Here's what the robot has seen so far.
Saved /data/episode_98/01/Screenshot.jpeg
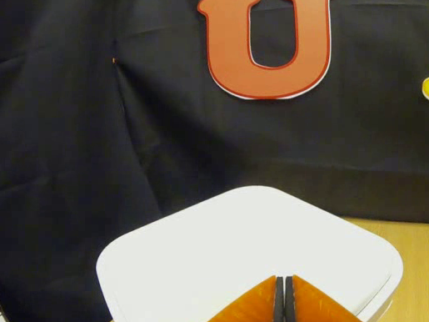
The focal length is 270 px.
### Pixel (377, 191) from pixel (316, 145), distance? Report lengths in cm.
17.1

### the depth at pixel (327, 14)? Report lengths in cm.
39.5

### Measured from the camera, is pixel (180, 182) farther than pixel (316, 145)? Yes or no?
yes

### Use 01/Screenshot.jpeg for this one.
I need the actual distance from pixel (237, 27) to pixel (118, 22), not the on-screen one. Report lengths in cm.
37.2

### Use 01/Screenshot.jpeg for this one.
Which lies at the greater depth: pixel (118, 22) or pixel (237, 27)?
pixel (118, 22)

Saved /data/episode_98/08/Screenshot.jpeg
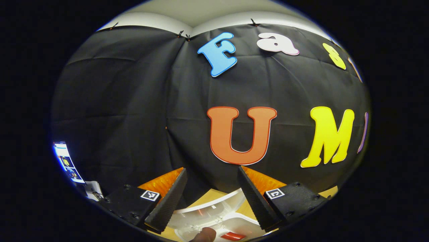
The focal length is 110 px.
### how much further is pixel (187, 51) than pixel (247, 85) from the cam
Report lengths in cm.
13.2

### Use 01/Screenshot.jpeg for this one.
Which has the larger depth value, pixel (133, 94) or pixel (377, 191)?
pixel (133, 94)

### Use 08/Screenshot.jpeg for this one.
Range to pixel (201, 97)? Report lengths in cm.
52.6

